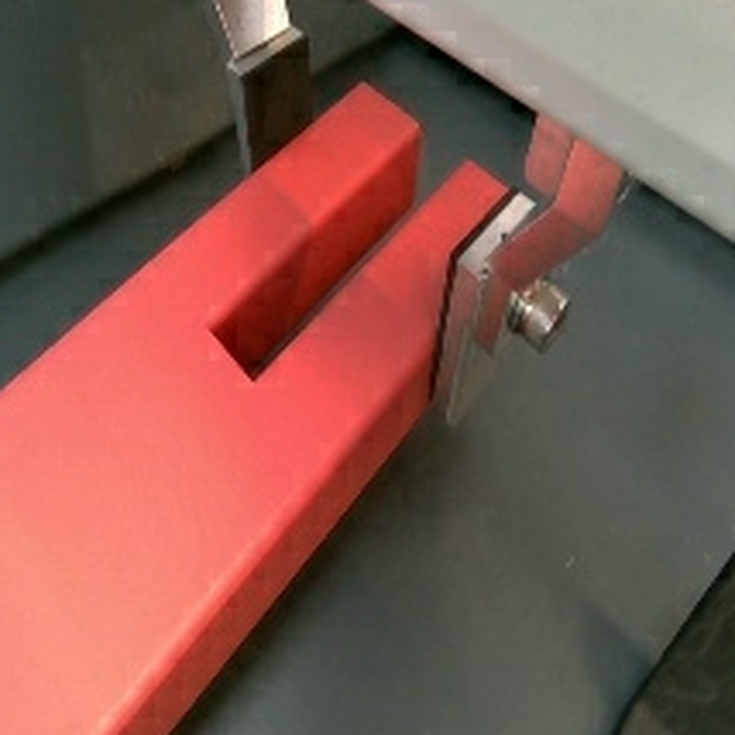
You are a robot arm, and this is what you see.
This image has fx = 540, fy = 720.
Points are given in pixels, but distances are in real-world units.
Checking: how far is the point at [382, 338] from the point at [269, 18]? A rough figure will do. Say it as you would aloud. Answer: seven centimetres
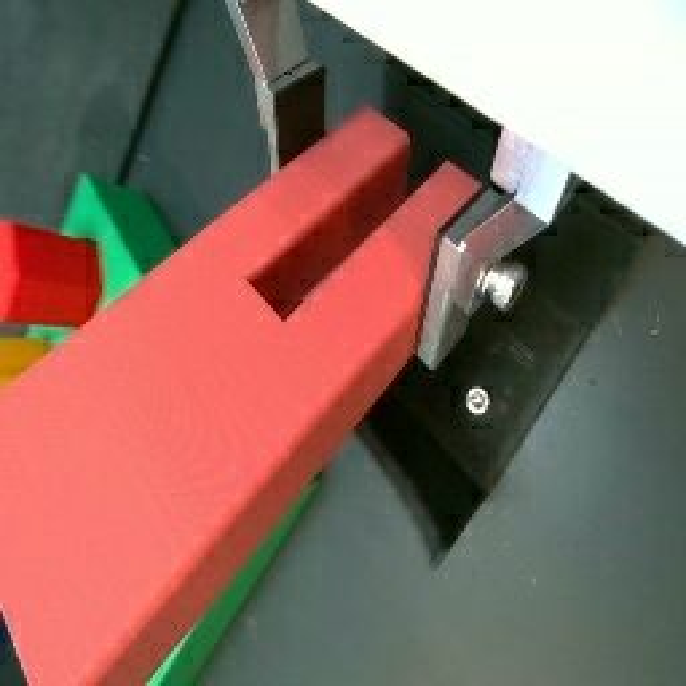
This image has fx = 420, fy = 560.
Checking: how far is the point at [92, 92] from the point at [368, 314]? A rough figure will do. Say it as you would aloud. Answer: thirty-one centimetres
